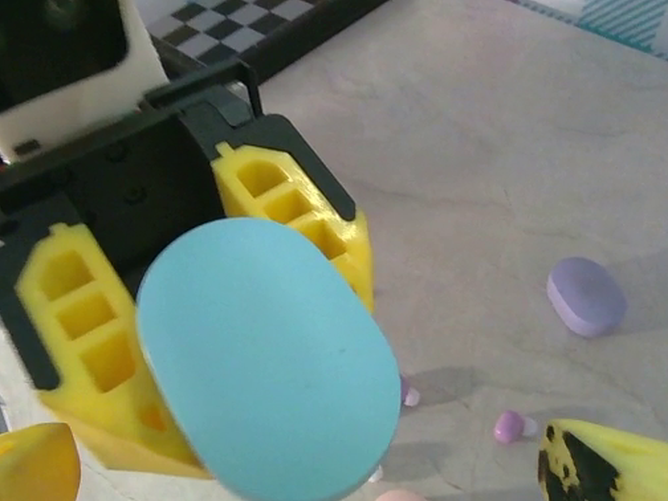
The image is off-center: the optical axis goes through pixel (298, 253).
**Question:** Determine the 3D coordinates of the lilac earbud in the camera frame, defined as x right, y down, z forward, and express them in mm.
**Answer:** (136, 112, 331)

